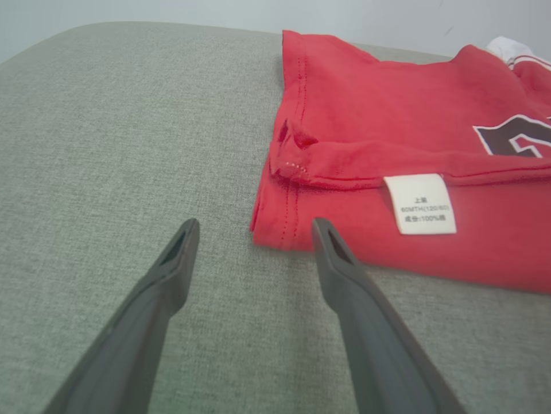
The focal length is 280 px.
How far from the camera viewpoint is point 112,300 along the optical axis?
112 millimetres

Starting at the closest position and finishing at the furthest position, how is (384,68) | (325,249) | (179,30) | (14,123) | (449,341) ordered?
(325,249) < (449,341) < (14,123) < (384,68) < (179,30)

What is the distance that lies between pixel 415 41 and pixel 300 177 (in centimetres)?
55.4

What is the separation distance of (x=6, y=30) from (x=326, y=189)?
783 mm

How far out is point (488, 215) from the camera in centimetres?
13.8

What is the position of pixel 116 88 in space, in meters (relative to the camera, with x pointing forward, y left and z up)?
(0.212, 0.125, 0.094)

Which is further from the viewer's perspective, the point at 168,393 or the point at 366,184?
the point at 366,184

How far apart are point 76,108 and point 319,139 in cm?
17.5

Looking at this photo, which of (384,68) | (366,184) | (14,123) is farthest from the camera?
(384,68)

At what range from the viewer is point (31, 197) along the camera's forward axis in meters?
0.138

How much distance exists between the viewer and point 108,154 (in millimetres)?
161

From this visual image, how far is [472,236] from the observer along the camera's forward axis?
13.1 centimetres

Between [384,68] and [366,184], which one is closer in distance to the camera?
[366,184]

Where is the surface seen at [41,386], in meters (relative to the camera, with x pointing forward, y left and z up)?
(0.092, 0.089, -0.069)

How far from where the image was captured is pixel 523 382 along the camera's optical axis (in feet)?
0.365

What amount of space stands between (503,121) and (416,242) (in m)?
0.156

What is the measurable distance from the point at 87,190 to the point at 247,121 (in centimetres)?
10.9

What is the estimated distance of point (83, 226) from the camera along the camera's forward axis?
5.14 inches

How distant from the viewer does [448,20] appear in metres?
0.512

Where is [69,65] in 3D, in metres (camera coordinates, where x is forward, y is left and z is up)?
(0.242, 0.190, 0.132)

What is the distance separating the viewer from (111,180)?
149 mm

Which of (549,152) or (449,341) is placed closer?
(449,341)

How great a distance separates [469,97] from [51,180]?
311 millimetres
